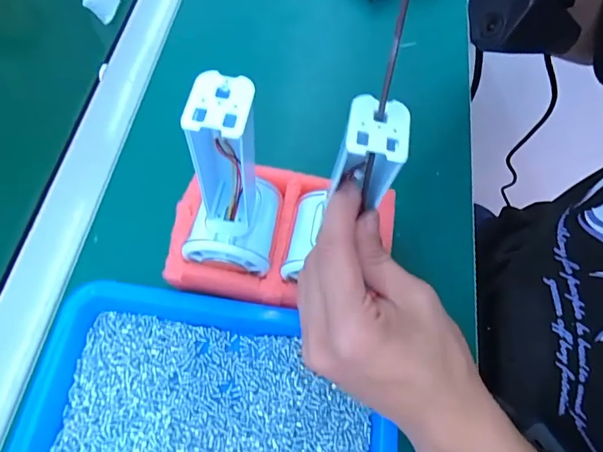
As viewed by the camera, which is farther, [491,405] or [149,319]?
[149,319]

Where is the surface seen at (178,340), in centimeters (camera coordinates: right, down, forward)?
(-8.3, 7.7, 29.0)

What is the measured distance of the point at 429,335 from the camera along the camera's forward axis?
0.189 m

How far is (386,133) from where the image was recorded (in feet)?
0.597

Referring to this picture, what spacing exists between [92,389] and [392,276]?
20.1 cm

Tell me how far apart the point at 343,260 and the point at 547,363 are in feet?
0.666

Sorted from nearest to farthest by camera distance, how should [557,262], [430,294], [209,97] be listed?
[209,97]
[430,294]
[557,262]

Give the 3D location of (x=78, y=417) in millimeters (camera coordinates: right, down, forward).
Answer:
(-136, 117, 264)

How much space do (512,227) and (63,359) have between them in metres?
0.397

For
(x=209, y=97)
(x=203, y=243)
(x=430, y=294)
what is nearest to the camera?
(x=209, y=97)

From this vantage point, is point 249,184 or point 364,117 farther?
point 249,184

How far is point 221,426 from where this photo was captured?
10.62 inches

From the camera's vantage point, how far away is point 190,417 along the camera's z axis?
0.272 m

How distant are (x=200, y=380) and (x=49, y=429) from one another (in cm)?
9.1

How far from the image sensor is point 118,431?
0.869 feet

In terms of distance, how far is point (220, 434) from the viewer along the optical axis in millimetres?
268

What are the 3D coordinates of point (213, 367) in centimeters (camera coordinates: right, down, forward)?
(-5.8, 9.4, 28.6)

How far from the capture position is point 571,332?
281mm

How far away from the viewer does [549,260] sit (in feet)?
0.956

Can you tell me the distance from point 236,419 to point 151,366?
6.5 centimetres

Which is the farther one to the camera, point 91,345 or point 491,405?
point 91,345

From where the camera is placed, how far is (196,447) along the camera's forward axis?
0.263 meters

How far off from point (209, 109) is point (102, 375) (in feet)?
0.631
